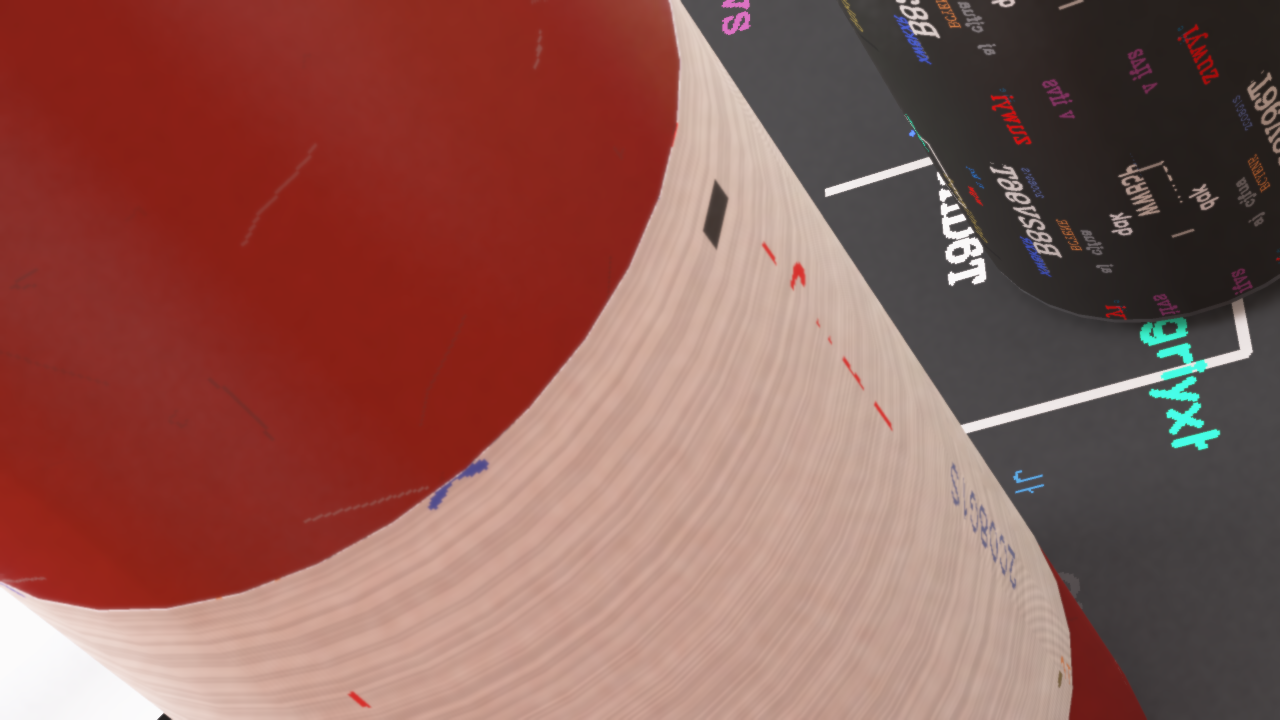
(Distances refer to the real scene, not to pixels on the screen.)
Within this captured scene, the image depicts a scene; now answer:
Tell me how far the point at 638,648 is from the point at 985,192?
145mm

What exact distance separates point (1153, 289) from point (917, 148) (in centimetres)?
6.4

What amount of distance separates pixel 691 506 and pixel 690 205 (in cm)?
2.9

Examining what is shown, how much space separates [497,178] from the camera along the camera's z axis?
8.33 inches

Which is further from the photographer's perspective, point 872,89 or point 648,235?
point 872,89

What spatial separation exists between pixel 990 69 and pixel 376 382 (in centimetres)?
15.3

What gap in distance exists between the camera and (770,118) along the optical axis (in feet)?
1.476

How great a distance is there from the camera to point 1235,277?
378 mm

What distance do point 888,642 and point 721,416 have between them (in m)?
0.045

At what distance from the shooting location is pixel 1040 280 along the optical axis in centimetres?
39.0

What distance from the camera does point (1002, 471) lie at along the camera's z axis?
38.9cm

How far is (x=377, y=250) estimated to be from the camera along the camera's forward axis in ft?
0.673

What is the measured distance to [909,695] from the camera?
28.1 centimetres

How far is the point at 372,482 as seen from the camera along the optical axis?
0.719 ft

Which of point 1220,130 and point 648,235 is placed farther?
point 1220,130

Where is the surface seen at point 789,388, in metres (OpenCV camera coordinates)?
(0.014, 0.003, 0.252)

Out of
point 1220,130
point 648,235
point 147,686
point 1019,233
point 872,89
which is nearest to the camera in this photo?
point 648,235

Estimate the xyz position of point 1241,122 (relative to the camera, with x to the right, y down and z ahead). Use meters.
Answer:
(0.082, -0.032, 0.356)

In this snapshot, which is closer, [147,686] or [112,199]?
[112,199]

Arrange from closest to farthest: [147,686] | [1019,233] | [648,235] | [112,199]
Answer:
1. [112,199]
2. [648,235]
3. [147,686]
4. [1019,233]

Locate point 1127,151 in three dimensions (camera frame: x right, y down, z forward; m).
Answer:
(0.066, -0.028, 0.354)

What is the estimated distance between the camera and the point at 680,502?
242mm

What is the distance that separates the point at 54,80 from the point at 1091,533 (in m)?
0.226
